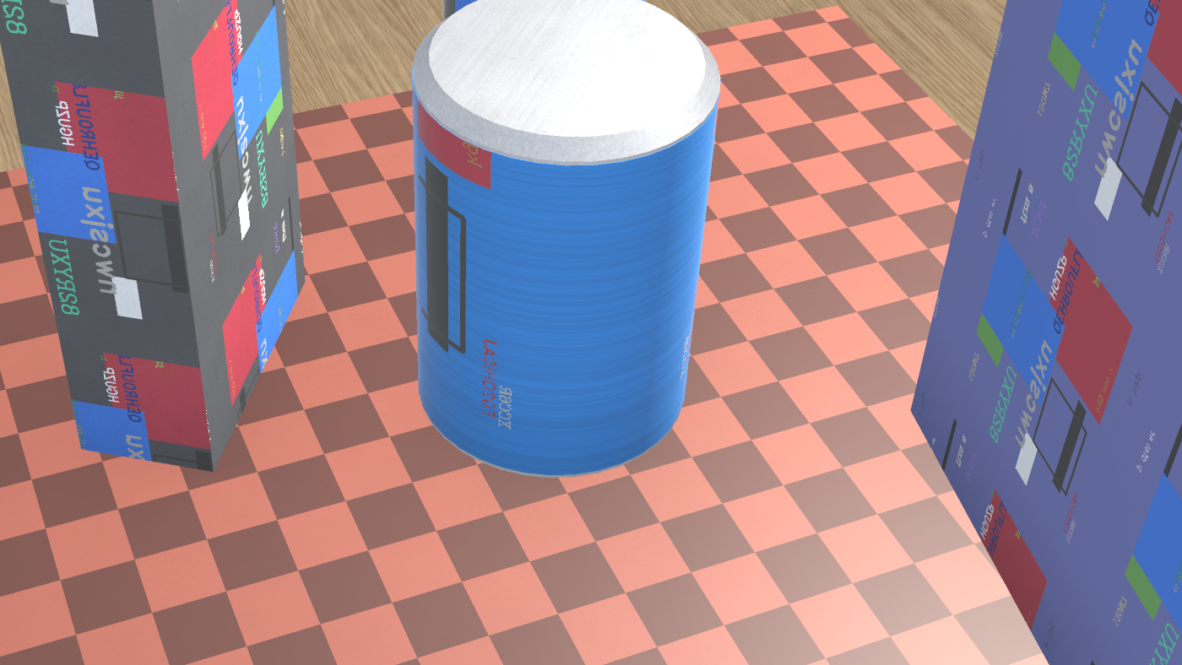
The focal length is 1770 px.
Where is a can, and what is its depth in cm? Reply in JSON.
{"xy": [559, 228], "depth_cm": 41.0}
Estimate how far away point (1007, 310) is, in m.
0.43
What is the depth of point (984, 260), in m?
0.44
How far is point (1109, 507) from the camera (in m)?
0.39
